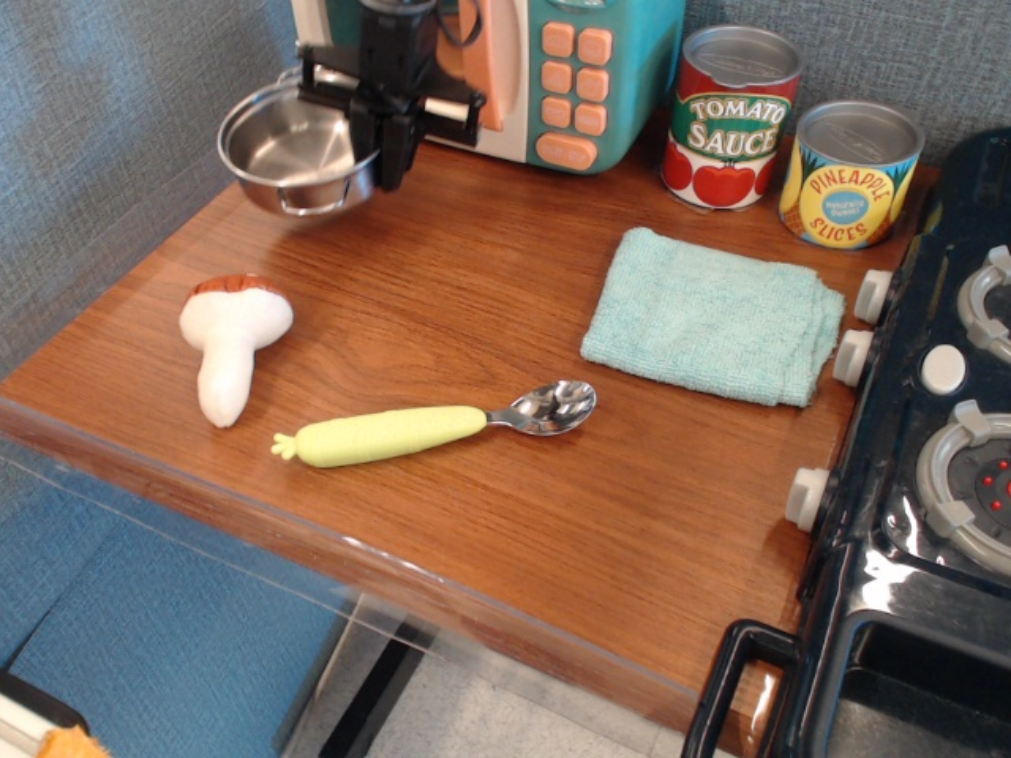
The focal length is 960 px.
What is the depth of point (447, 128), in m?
0.507
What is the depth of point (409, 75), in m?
0.484
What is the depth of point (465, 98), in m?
0.493
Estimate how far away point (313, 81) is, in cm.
51.3
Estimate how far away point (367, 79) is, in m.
0.491
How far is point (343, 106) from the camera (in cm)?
51.4
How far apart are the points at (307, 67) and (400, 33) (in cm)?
6.4
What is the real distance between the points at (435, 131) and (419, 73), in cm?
3.1
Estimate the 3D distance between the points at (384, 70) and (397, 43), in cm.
1.7
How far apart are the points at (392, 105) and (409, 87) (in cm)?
2.4
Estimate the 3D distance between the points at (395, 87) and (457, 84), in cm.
3.3
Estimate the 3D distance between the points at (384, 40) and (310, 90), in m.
0.061
